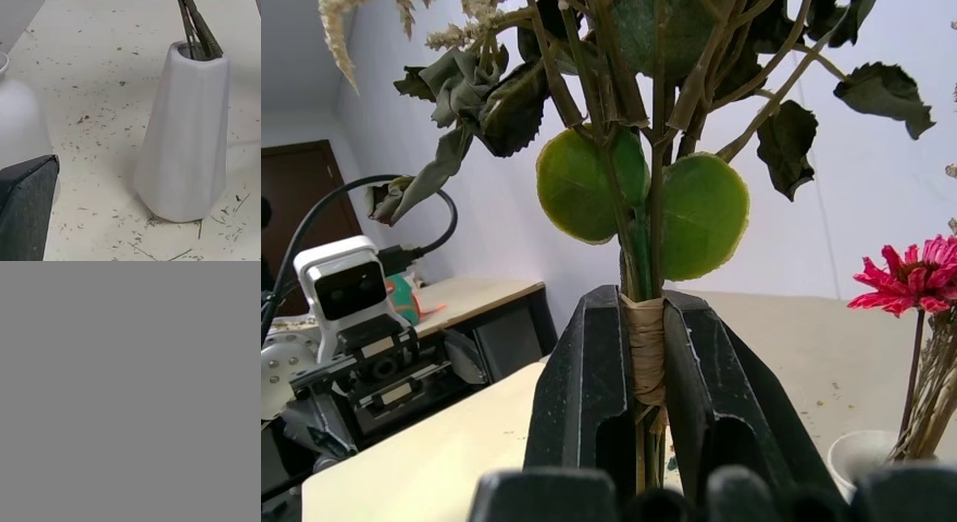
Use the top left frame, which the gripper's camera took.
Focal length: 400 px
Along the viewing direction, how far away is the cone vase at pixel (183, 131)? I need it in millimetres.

about 272 millimetres

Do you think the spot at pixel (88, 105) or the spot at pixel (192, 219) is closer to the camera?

the spot at pixel (192, 219)

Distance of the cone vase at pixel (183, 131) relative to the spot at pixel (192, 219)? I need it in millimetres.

about 85 millimetres

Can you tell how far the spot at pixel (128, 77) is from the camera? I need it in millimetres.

about 507 millimetres

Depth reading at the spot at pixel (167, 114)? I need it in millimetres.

about 268 millimetres

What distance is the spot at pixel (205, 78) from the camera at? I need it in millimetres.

about 258 millimetres

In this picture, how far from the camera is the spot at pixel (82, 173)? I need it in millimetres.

about 375 millimetres

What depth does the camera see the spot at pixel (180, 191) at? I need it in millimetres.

about 298 millimetres

